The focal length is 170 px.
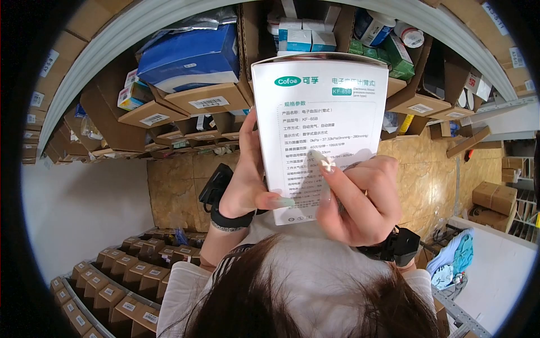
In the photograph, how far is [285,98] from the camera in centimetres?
10.9

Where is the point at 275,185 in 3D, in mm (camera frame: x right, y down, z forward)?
(-9, 11, 155)

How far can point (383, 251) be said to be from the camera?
0.544 feet

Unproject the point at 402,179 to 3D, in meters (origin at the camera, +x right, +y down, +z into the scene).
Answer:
(1.126, 0.058, 1.403)

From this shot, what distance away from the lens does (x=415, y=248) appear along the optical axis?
13.2 centimetres

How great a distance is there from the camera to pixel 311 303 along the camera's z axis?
136mm

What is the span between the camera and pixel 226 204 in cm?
20.4

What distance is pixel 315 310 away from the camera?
0.425 ft

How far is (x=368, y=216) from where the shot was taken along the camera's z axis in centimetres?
12.2

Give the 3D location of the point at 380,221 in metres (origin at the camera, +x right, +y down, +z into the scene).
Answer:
(0.076, 0.039, 0.121)

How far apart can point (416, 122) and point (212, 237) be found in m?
0.762

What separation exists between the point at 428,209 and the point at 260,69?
86.88 inches

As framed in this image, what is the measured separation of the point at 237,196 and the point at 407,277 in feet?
0.950

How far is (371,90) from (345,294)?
19.4cm

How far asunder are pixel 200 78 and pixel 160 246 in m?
1.170

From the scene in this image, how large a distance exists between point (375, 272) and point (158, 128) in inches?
28.96

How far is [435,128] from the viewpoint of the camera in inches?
50.96

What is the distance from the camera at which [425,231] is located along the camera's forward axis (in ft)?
4.860

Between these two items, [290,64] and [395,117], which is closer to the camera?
[290,64]
